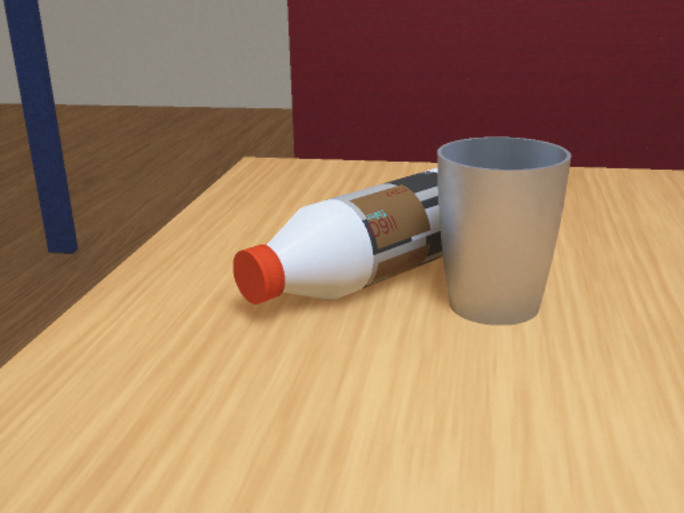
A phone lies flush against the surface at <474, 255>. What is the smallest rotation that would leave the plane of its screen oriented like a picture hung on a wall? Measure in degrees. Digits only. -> 6
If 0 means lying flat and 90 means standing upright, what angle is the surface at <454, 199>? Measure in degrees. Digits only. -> 86
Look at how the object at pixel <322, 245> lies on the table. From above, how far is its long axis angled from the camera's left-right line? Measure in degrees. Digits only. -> 41
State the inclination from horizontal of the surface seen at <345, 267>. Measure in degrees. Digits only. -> 90
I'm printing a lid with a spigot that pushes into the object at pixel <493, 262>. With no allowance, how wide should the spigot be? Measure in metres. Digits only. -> 0.064
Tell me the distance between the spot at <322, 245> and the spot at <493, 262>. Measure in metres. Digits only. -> 0.091
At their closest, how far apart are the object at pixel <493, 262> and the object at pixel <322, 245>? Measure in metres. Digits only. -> 0.018
